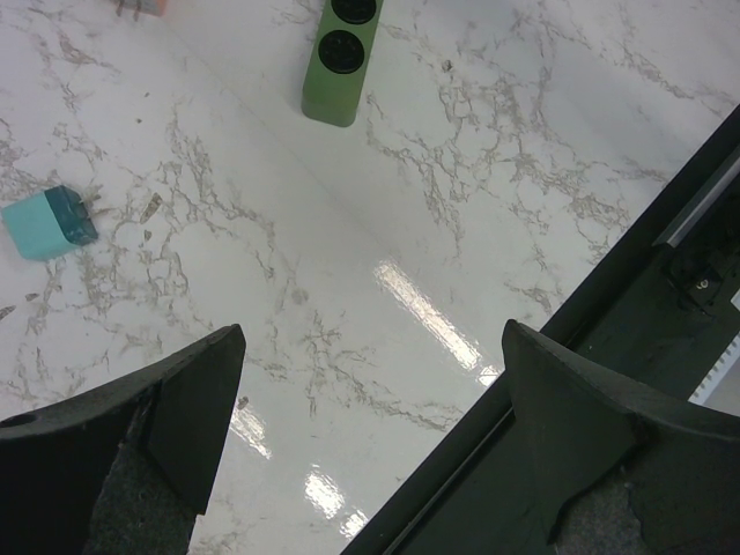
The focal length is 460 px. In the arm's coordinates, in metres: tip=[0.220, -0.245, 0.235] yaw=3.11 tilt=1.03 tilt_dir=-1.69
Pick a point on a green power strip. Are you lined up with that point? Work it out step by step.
Green power strip: pixel (348, 26)
Going straight down, the gripper lands at: (332, 341)
Error right in the image ≈ 0.007 m
Error up in the image ≈ 0.253 m
Image right, in the arm's axes = (cos(yaw), sin(yaw)) = (cos(3.11), sin(3.11)) = (-1.000, 0.032)
Image up, in the arm's axes = (-sin(yaw), cos(yaw)) = (-0.032, -1.000)
Move = error right · image right + error up · image up = 0.007 · (-1.000, 0.032) + 0.253 · (-0.032, -1.000) = (-0.015, -0.253) m
Target = tip + move = (0.220, -0.245) + (-0.015, -0.253) = (0.205, -0.498) m
Distance to move = √((-0.015)² + (-0.253)²) = 0.253 m
Lined up (within 0.02 m)? 0.253 ≥ 0.02, so no
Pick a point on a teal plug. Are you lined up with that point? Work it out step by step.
Teal plug: pixel (50, 222)
Going straight down, the gripper lands at: (332, 341)
Error right in the image ≈ -0.201 m
Error up in the image ≈ 0.082 m
Image right, in the arm's axes = (cos(yaw), sin(yaw)) = (cos(3.11), sin(3.11)) = (-1.000, 0.032)
Image up, in the arm's axes = (-sin(yaw), cos(yaw)) = (-0.032, -1.000)
Move = error right · image right + error up · image up = -0.201 · (-1.000, 0.032) + 0.082 · (-0.032, -1.000) = (0.198, -0.088) m
Target = tip + move = (0.220, -0.245) + (0.198, -0.088) = (0.418, -0.333) m
Distance to move = √(0.198² + (-0.088)²) = 0.217 m
Lined up (within 0.02 m)? 0.217 ≥ 0.02, so no
